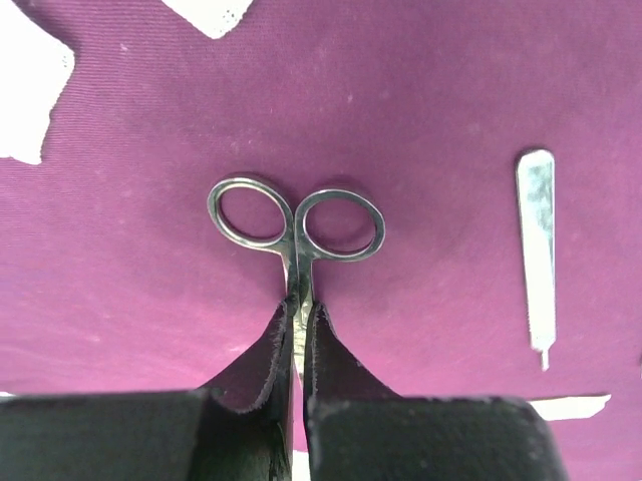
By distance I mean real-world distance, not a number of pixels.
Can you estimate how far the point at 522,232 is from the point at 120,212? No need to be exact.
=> The distance is about 0.12 m.
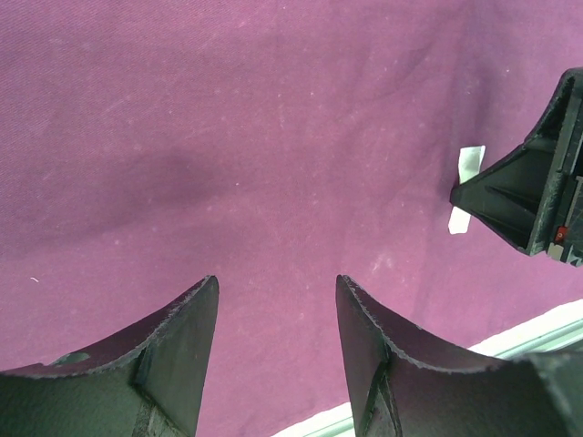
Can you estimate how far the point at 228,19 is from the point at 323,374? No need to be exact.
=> The distance is about 0.26 m.
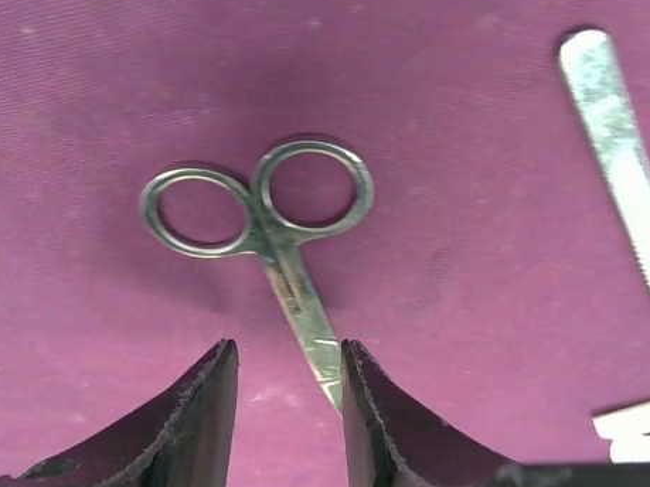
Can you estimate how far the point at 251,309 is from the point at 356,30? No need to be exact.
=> The distance is about 0.08 m.
